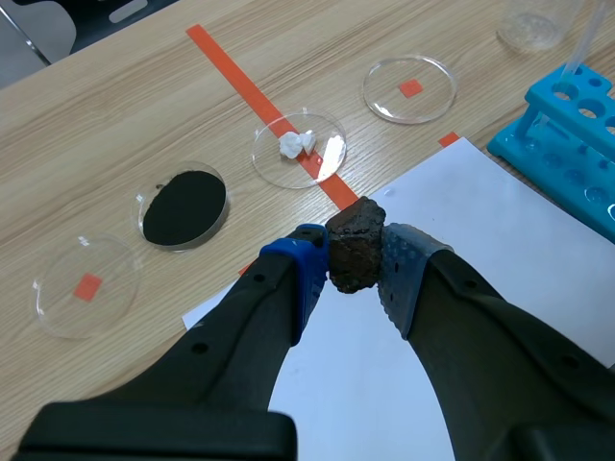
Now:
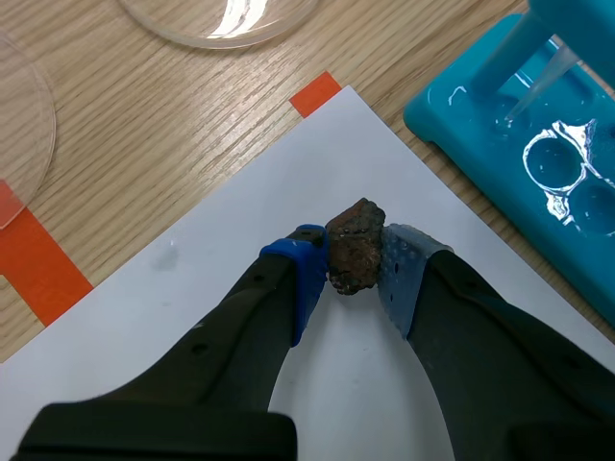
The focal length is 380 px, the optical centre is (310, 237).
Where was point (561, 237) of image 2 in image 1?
[558, 187]
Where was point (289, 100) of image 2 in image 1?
[438, 141]
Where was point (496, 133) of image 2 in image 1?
[526, 150]
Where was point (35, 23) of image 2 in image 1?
[339, 114]
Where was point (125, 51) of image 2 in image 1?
[372, 123]
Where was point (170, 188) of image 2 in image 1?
[390, 169]
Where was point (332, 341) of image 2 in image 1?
[458, 225]
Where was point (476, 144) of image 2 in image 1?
[518, 154]
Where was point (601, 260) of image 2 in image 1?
[576, 196]
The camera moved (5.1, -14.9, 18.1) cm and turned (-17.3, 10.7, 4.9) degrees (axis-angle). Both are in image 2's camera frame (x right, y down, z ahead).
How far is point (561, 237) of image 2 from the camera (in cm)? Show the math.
In image 1: (558, 187)
Lens distortion: small
Corrected for the turn = (558, 187) rotated by (17.3, -10.7, -4.9) degrees = (474, 54)
Parallax in y = 54 - 237 = -183 px
Pixels from centre = 54 - 237 = -183 px
Depth = (focal length · move down - pixels from centre · move ahead) / parallax = (380 · (-14.9) - (-183) · 18.1) / (-183) = (-5662 - (-3312.3)) / (-183) = -2349.7 / (-183) = 12.8 cm
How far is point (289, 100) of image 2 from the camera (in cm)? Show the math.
In image 1: (438, 141)
Lens distortion: small
Corrected for the turn = (438, 141) rotated by (17.3, -10.7, -4.9) degrees = (360, 3)
Parallax in y = 3 - 100 = -97 px
Pixels from centre = 3 - 237 = -234 px
Depth = (focal length · move down - pixels from centre · move ahead) / parallax = (380 · (-14.9) - (-234) · 18.1) / (-97) = (-5662 - (-4235.4)) / (-97) = -1426.6 / (-97) = 14.7 cm
